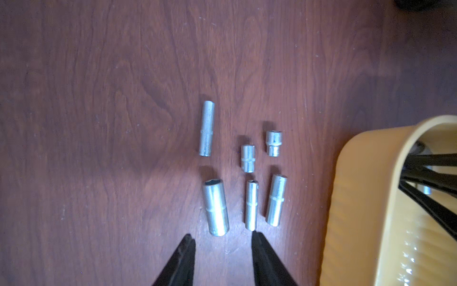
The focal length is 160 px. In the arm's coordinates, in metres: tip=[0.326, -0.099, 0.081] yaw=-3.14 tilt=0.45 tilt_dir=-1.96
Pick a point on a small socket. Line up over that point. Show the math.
Small socket: pixel (273, 141)
Where the gripper would land: (215, 202)
Offset right in the image ≈ 0.058 m
Offset up in the image ≈ 0.051 m
Image right, in the arm's axes = (cos(yaw), sin(yaw)) = (cos(-3.14), sin(-3.14)) = (-1.000, -0.002)
Image up, in the arm's axes = (-sin(yaw), cos(yaw)) = (0.002, -1.000)
Move = offset right × image right + offset up × image up = 0.058 × (-1.000, -0.002) + 0.051 × (0.002, -1.000) = (-0.058, -0.051) m
Goal = tip + move = (0.326, -0.099) + (-0.058, -0.051) = (0.268, -0.150) m
Distance to move = √((-0.058)² + (-0.051)²) = 0.077 m
Lined up to begin with (within 0.02 m)? 0.077 ≥ 0.02, so no
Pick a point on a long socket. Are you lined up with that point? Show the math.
Long socket: pixel (208, 105)
Where the gripper would land: (215, 202)
Offset right in the image ≈ -0.005 m
Offset up in the image ≈ 0.082 m
Image right, in the arm's axes = (cos(yaw), sin(yaw)) = (cos(-3.14), sin(-3.14)) = (-1.000, -0.002)
Image up, in the arm's axes = (-sin(yaw), cos(yaw)) = (0.002, -1.000)
Move = offset right × image right + offset up × image up = -0.005 × (-1.000, -0.002) + 0.082 × (0.002, -1.000) = (0.005, -0.082) m
Goal = tip + move = (0.326, -0.099) + (0.005, -0.082) = (0.331, -0.181) m
Distance to move = √(0.005² + (-0.082)²) = 0.082 m
Lined up (within 0.02 m)? 0.082 ≥ 0.02, so no
